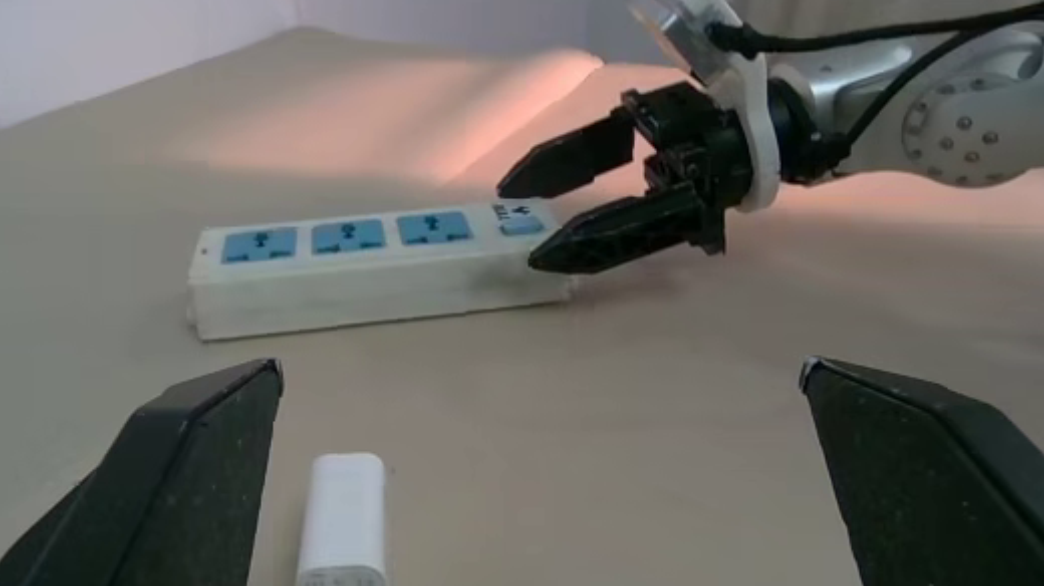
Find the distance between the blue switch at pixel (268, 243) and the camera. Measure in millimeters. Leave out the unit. 380
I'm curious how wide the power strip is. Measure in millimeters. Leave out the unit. 54
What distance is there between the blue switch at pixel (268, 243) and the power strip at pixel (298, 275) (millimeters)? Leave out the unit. 30
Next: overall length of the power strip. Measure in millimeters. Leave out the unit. 157
